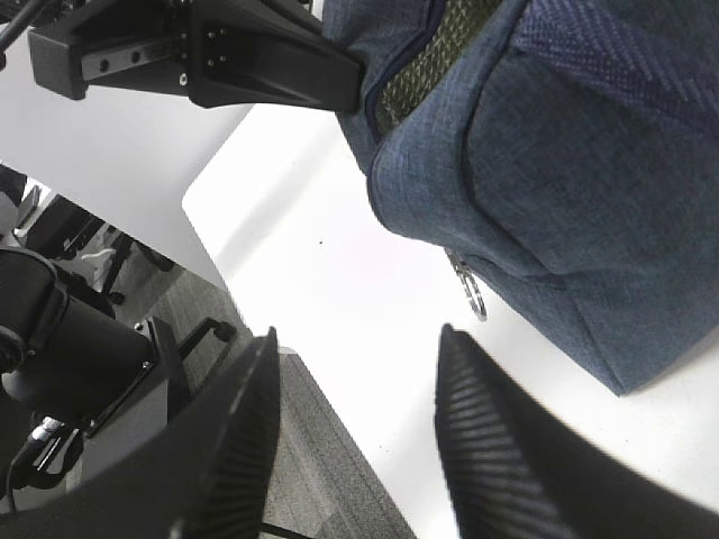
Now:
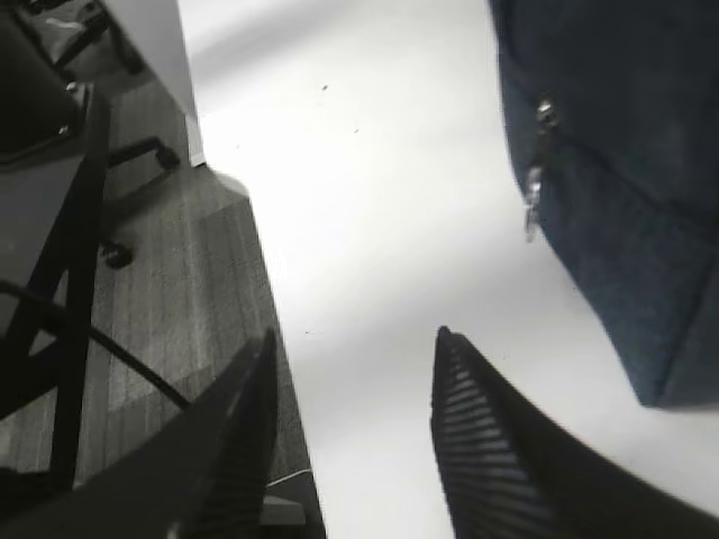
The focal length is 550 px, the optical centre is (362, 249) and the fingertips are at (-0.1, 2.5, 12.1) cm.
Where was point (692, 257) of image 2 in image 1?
[559, 299]
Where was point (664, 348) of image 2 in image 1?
[594, 355]
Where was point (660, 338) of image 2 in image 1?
[586, 350]
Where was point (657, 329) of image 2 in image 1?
[582, 345]
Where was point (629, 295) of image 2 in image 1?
[556, 330]
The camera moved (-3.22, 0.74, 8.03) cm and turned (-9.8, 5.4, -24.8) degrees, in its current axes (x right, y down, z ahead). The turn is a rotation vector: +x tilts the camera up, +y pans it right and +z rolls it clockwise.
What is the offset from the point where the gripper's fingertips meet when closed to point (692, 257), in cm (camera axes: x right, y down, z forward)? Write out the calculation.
Match in image 1: (559, 299)
Lens distortion: small
Corrected for the turn = (559, 299) rotated by (9.8, -5.4, 24.8) degrees = (484, 272)
Shift in x = 484 - 692 = -208 px
Pixels from centre = 484 - 362 = 122 px
Depth = (focal length · move right - pixels from centre · move ahead) / shift = (550 · (-3.22) - 122 · 8.03) / (-208) = (-1771 - 979.66) / (-208) = -2750.66 / (-208) = 13.2 cm
Right of the camera = (x - centre x) · depth / focal length = (692 - 362) · 13.2 / 550 = 7.9 cm
Down from the camera = (y - centre y) · depth / focal length = (257 - 249) · 13.2 / 550 = 0.2 cm
Offset = (right, down, depth) - fingertips = (7.9, 0.2, 13.2) - (-0.1, 2.5, 12.1) = (8.0, -2.3, 1.1) cm
Would the fingertips close on that exact spot? no
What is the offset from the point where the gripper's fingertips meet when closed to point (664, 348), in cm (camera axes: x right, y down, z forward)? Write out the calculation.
Match in image 1: (594, 355)
Lens distortion: small
Corrected for the turn = (594, 355) rotated by (9.8, -5.4, 24.8) degrees = (489, 332)
Shift in x = 489 - 664 = -175 px
Pixels from centre = 489 - 362 = 127 px
Depth = (focal length · move right - pixels from centre · move ahead) / shift = (550 · (-3.22) - 127 · 8.03) / (-175) = (-1771 - 1019.81) / (-175) = -2790.81 / (-175) = 15.9 cm
Right of the camera = (x - centre x) · depth / focal length = (664 - 362) · 15.9 / 550 = 8.7 cm
Down from the camera = (y - centre y) · depth / focal length = (348 - 249) · 15.9 / 550 = 2.9 cm
Offset = (right, down, depth) - fingertips = (8.7, 2.9, 15.9) - (-0.1, 2.5, 12.1) = (8.8, 0.4, 3.8) cm
Would the fingertips close on that exact spot? no
